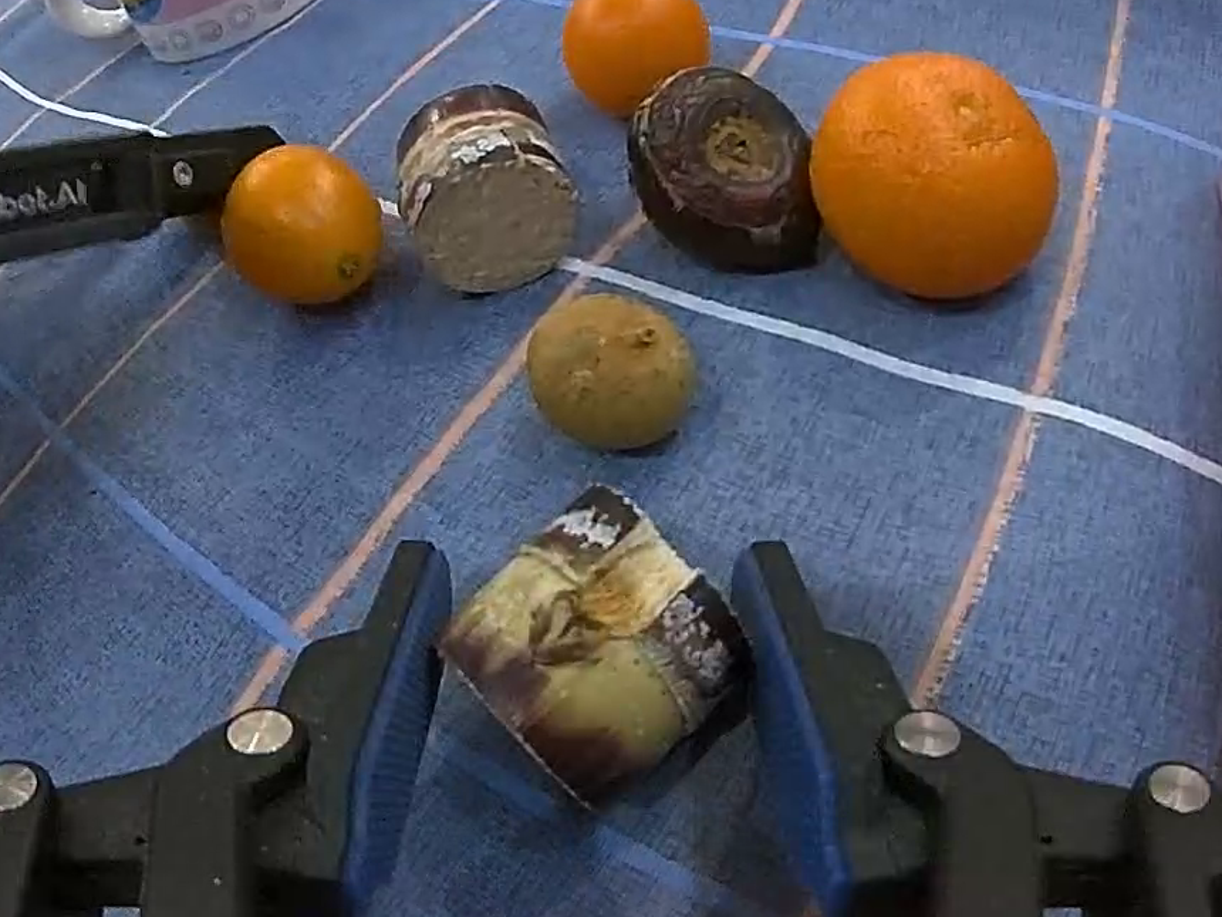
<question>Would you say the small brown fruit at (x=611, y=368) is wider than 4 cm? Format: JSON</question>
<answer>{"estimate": false}</answer>
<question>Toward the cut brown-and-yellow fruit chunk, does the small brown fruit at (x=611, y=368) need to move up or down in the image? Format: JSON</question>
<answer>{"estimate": "down"}</answer>
